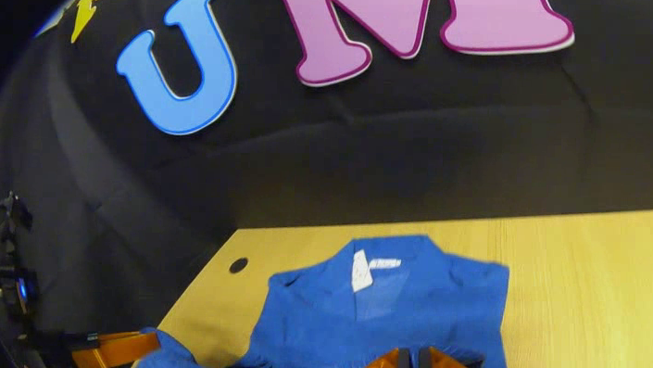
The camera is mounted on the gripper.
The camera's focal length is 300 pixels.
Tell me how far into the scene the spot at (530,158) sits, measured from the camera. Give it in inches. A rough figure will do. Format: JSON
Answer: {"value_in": 14}
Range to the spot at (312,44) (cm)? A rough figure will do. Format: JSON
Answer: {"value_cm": 38}
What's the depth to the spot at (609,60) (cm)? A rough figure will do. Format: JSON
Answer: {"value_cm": 21}
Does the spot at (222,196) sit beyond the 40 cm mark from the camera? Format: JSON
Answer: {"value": true}
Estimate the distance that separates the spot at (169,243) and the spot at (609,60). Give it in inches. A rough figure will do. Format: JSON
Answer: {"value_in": 46}
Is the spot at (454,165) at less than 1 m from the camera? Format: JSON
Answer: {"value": true}
